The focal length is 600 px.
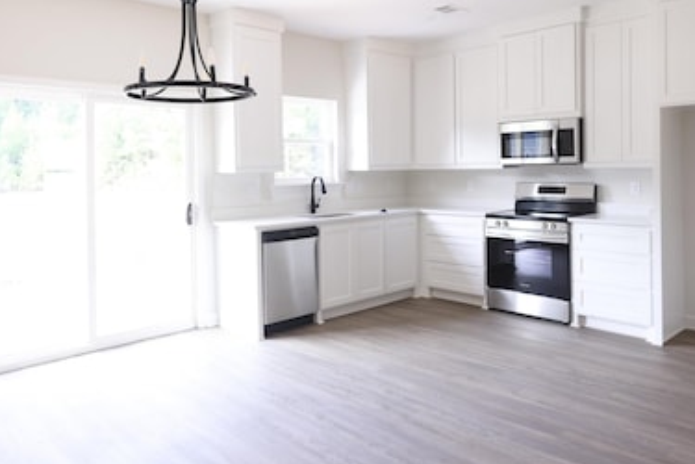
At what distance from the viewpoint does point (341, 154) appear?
6.27 metres

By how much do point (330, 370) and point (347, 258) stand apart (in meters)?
1.60

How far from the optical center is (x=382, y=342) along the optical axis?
4.80m

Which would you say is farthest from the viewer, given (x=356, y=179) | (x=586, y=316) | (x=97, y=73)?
(x=356, y=179)

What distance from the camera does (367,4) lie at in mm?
4825

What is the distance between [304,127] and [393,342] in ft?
7.98

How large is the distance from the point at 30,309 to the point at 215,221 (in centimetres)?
164

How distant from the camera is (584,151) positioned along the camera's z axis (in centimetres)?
533

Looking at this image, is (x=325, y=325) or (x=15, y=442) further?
(x=325, y=325)

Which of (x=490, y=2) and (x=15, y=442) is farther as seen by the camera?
(x=490, y=2)

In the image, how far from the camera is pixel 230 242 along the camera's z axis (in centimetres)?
506

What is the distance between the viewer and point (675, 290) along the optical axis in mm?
5044

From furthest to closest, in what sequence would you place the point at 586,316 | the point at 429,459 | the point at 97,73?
1. the point at 586,316
2. the point at 97,73
3. the point at 429,459

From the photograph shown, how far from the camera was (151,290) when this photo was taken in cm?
482

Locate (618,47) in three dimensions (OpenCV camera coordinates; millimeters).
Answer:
(2204, -1526, 5057)

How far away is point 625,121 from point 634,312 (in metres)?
1.53

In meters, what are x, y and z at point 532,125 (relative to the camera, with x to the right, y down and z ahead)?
(1.66, -0.98, 5.54)

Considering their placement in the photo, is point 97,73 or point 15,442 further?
point 97,73

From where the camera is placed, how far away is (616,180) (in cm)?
554

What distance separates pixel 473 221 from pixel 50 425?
13.3 ft

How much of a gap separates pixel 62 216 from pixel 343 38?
334 cm

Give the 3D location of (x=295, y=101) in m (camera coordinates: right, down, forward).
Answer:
(-0.53, -1.32, 5.92)

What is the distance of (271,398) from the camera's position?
3.64 m
